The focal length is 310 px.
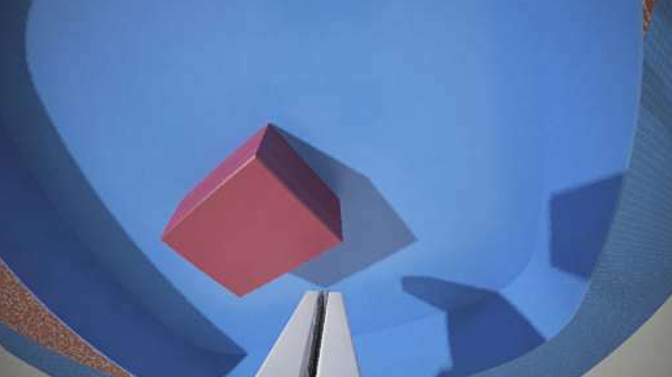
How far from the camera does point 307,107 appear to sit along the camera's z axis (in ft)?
0.307

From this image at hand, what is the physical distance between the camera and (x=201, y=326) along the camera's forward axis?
162 millimetres

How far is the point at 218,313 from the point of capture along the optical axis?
0.503 feet

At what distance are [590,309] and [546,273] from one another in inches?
95.64

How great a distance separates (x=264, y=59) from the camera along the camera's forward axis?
0.084m

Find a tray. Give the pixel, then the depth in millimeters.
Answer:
[362,80], 89 millimeters

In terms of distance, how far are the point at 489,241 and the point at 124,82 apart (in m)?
0.163

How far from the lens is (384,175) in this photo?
10.8 centimetres

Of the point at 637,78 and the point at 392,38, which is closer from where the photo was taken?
the point at 637,78

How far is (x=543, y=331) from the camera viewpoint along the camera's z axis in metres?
0.117

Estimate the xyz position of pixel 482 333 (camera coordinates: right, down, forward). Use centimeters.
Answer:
(7.9, 7.9, 14.1)

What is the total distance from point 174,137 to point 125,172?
0.098 ft

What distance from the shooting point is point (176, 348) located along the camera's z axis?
162 mm

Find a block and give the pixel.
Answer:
(256,215)

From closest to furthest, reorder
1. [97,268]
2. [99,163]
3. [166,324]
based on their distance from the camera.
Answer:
1. [99,163]
2. [97,268]
3. [166,324]

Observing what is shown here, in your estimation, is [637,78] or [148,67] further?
[148,67]

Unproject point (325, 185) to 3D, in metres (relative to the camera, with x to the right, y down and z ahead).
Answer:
(-0.004, -0.001, 0.107)

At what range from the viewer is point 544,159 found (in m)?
0.106

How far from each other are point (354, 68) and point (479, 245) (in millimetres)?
98
